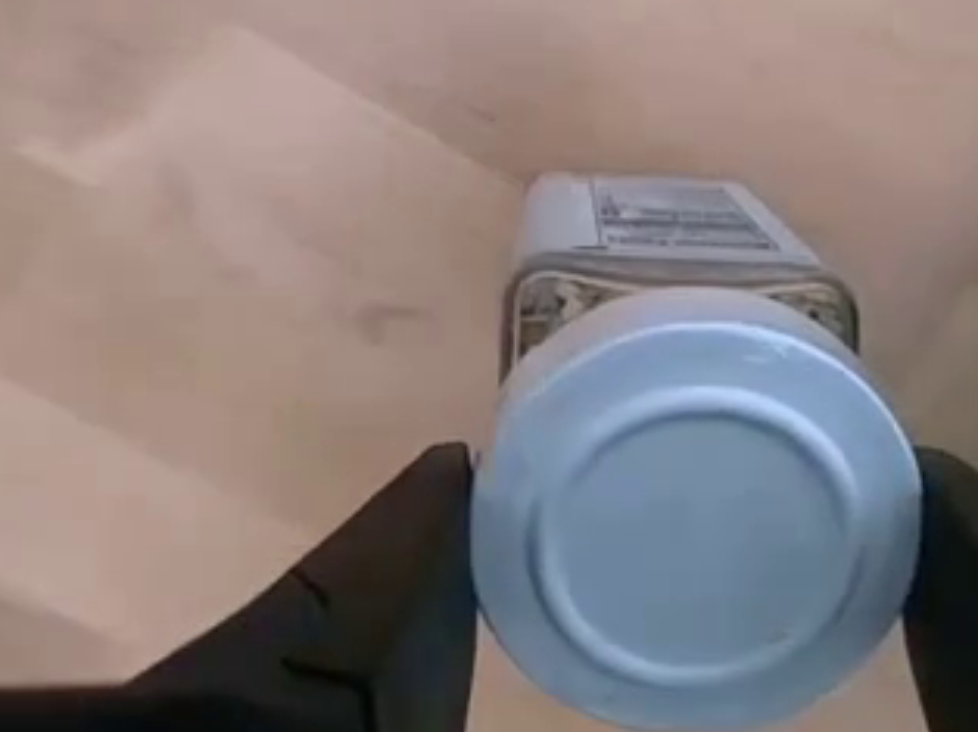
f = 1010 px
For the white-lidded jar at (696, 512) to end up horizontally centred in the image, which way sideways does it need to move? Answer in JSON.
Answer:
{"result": "left"}
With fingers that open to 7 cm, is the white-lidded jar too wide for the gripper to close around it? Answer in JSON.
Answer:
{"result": false}
